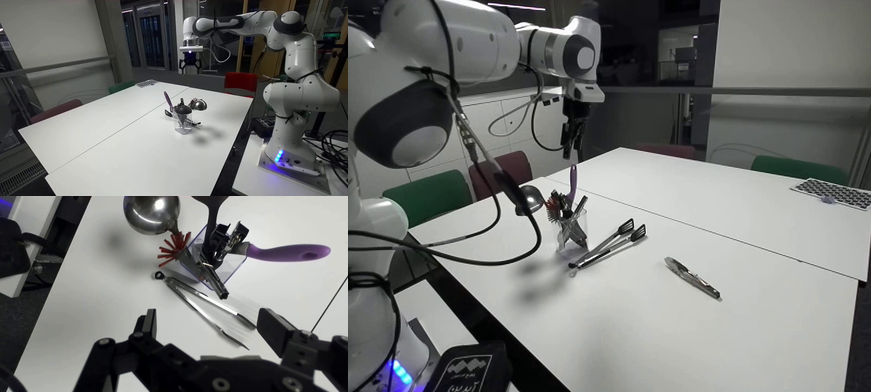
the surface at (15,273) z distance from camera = 0.50 metres
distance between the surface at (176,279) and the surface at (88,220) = 0.29 metres
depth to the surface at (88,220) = 0.52 metres
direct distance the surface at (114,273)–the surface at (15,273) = 0.25 metres
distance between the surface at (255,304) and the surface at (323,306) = 0.20 metres
